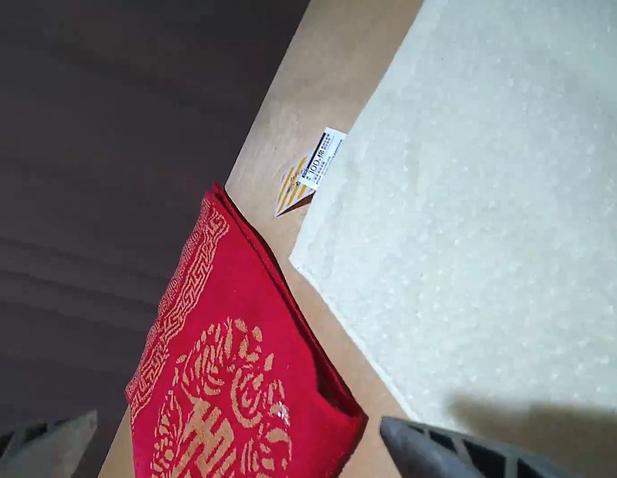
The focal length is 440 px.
closer to camera: the spot at pixel [221, 379] or the spot at pixel [381, 235]?

The spot at pixel [381, 235].

closer to camera: the spot at pixel [505, 427] or the spot at pixel [329, 376]?

The spot at pixel [505, 427].

closer to camera: the spot at pixel [365, 374] or the spot at pixel [175, 75]?

The spot at pixel [365, 374].

Estimate the distance that separates the spot at pixel [329, 376] and the spot at pixel [175, 75]. A rough figure will do.

About 833mm.

